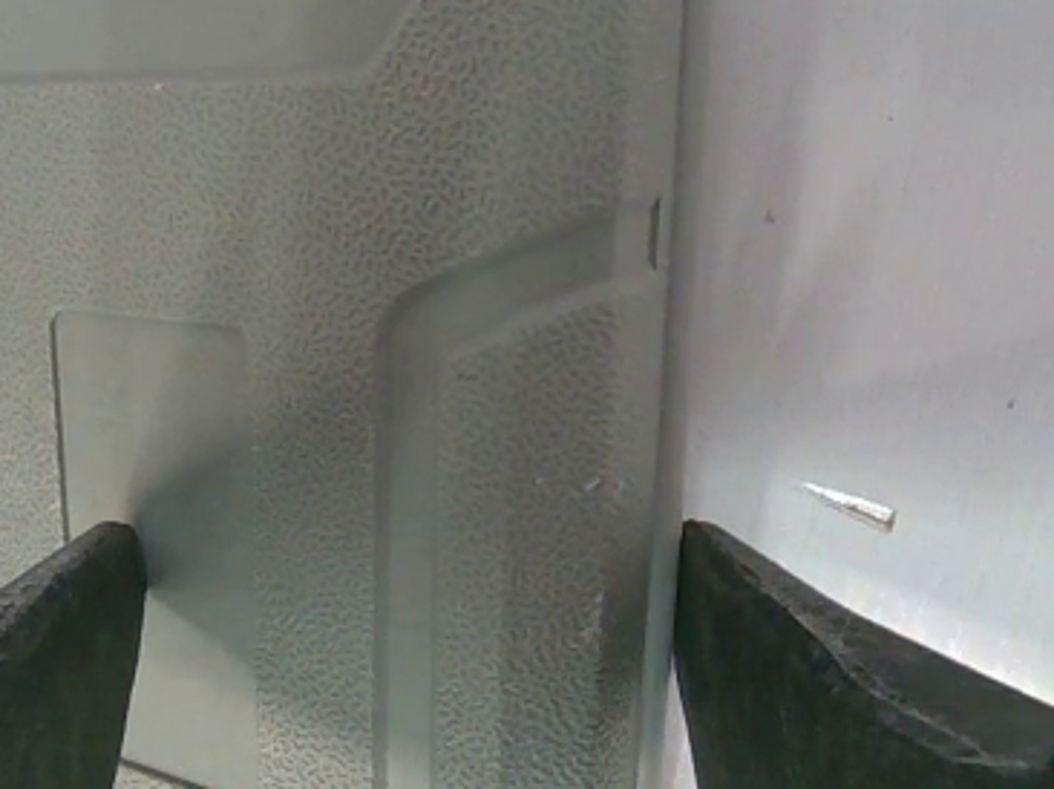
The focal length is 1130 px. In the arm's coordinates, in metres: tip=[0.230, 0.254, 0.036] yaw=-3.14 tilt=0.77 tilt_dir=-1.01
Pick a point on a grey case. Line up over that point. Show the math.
Grey case: pixel (254, 47)
Where the gripper would land: (406, 546)
Error right in the image ≈ -0.013 m
Error up in the image ≈ 0.062 m
Image right, in the arm's axes = (cos(yaw), sin(yaw)) = (cos(-3.14), sin(-3.14)) = (-1.000, -0.002)
Image up, in the arm's axes = (-sin(yaw), cos(yaw)) = (0.002, -1.000)
Move = error right · image right + error up · image up = -0.013 · (-1.000, -0.002) + 0.062 · (0.002, -1.000) = (0.013, -0.062) m
Target = tip + move = (0.230, 0.254) + (0.013, -0.062) = (0.243, 0.192) m
Length of the move = √(0.013² + (-0.062)²) = 0.063 m
Already lined up (within 0.02 m)? 0.063 ≥ 0.02, so no
